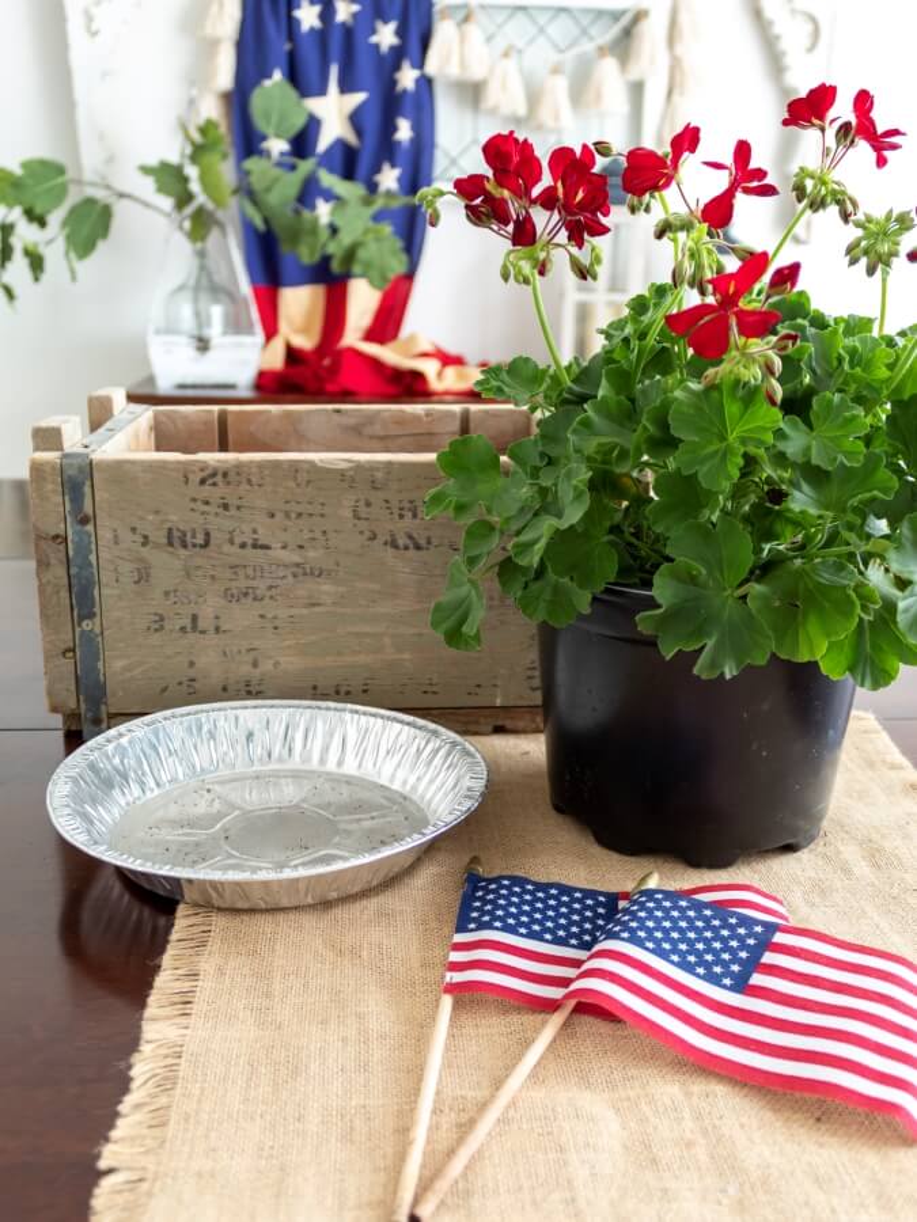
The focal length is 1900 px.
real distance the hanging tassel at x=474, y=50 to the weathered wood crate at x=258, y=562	153.9 cm
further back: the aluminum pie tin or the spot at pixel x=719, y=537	the aluminum pie tin
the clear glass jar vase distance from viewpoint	247.6 cm
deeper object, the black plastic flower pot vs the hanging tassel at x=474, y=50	the hanging tassel
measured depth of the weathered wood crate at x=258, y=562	109.4 cm
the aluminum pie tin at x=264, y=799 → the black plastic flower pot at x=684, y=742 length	22.9 cm
